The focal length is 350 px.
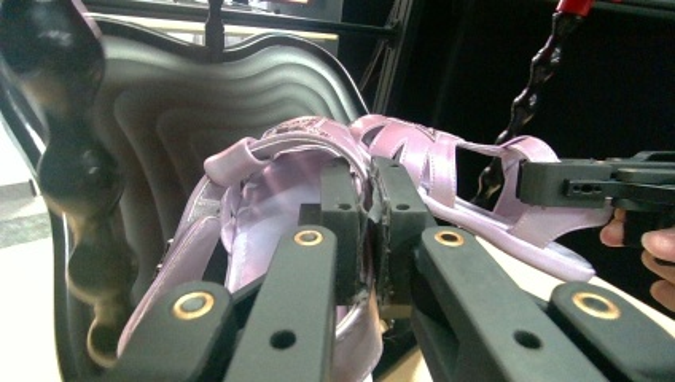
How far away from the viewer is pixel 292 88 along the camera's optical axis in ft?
1.062

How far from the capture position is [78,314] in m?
0.157

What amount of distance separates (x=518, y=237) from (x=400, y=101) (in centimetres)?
149.9

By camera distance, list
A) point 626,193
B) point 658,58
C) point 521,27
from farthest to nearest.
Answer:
point 521,27, point 658,58, point 626,193

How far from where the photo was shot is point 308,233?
7.8 centimetres

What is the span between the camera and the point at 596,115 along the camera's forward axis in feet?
3.313

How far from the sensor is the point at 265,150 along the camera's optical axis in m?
0.125

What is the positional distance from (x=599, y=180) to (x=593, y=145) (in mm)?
1068

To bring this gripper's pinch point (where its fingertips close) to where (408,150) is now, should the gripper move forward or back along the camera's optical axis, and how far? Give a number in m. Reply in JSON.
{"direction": "forward", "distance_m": 0.093}

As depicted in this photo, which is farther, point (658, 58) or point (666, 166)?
point (658, 58)

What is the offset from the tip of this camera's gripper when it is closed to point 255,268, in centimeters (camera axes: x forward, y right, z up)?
(2.1, -3.5, -3.3)

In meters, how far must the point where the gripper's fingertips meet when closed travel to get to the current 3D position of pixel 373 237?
0.024

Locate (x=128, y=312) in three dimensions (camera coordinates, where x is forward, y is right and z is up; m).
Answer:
(0.096, -0.058, -0.034)

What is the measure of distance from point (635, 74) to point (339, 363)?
1225 mm

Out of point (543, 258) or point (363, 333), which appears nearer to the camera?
point (363, 333)

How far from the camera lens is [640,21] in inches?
35.46

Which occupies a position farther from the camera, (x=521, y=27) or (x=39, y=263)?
(x=521, y=27)

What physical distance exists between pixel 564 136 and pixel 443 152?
3.616 feet

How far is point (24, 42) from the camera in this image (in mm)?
61

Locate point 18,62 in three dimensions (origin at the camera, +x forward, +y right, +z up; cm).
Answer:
(6.2, -5.8, 2.3)

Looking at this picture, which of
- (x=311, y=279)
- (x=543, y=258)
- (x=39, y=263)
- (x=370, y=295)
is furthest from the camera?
(x=39, y=263)

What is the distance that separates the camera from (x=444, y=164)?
198 millimetres

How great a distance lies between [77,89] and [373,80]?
5.364ft

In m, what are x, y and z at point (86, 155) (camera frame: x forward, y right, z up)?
(0.076, -0.056, 0.008)

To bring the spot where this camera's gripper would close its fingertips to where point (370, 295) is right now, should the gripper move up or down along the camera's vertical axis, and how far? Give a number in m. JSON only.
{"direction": "down", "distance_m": 0.033}

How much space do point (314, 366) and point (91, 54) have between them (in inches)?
2.83

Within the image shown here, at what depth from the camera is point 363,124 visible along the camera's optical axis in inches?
8.25
